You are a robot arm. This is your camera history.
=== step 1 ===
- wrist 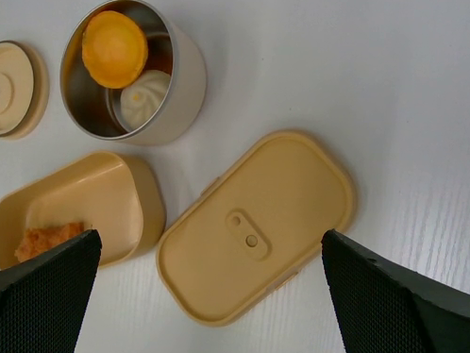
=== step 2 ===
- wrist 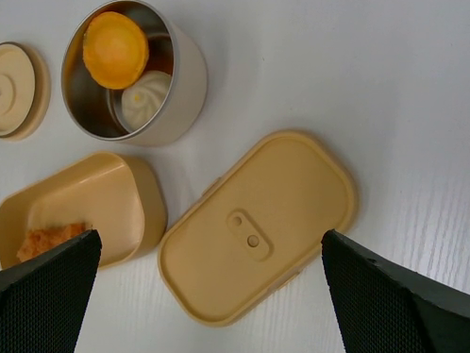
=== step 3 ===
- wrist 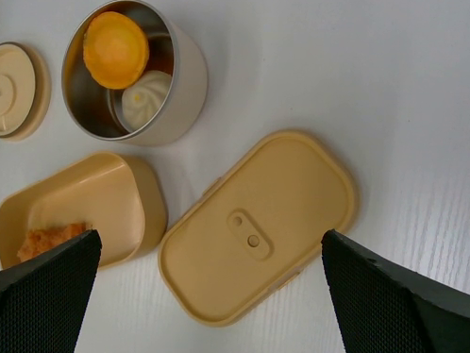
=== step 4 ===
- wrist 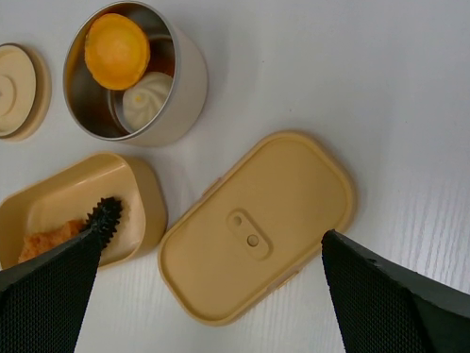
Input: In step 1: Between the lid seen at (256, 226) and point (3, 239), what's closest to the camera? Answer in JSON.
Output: {"estimate": "lid seen at (256, 226)"}
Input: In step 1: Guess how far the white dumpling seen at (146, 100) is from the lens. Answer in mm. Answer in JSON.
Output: {"estimate_mm": 309}
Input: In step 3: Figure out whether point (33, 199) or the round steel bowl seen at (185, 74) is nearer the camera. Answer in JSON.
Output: {"estimate": "round steel bowl seen at (185, 74)"}
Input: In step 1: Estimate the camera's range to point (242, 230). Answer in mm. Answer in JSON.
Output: {"estimate_mm": 311}
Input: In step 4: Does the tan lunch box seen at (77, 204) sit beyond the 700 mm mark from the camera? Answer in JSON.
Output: {"estimate": false}
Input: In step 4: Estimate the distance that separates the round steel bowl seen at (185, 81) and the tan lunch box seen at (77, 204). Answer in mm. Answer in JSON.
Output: {"estimate_mm": 185}
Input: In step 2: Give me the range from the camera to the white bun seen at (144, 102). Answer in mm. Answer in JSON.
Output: {"estimate_mm": 310}
